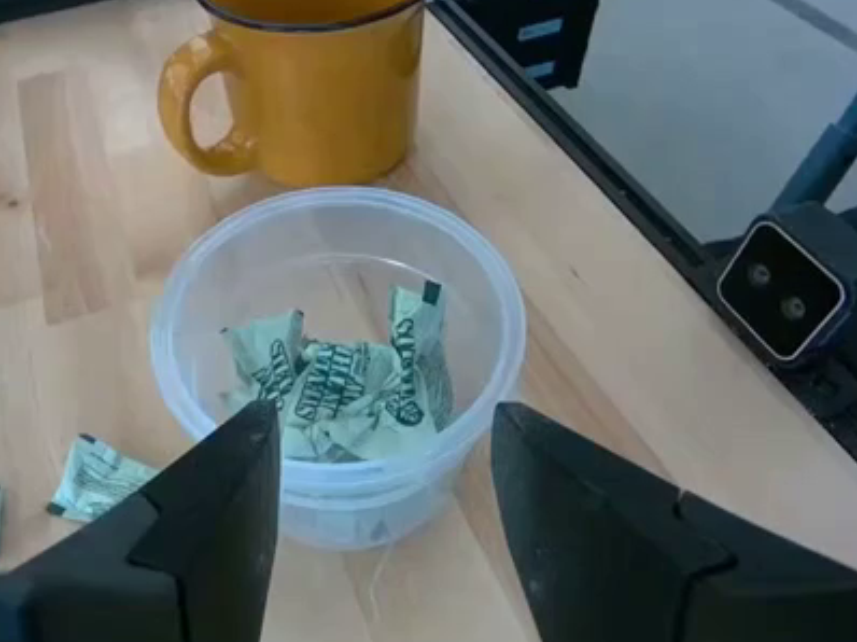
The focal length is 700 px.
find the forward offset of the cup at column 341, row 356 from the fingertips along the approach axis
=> 10.0 centimetres.
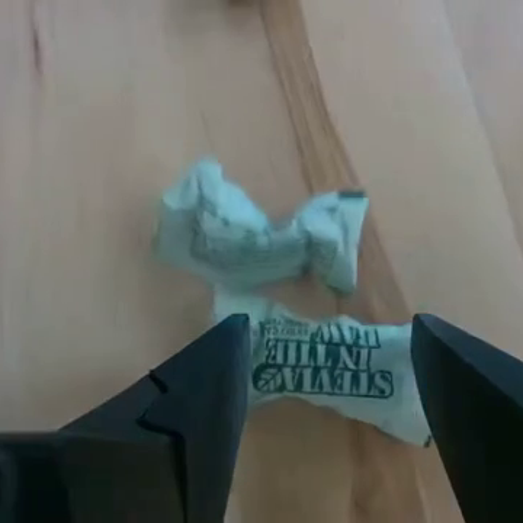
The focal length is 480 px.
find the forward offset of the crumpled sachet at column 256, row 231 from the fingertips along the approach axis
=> 1.2 centimetres.
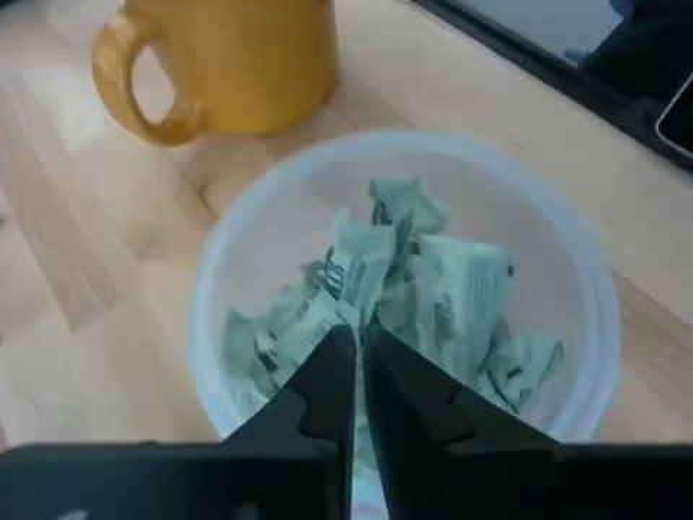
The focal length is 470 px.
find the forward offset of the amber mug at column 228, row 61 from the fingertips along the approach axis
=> 13.9 centimetres.
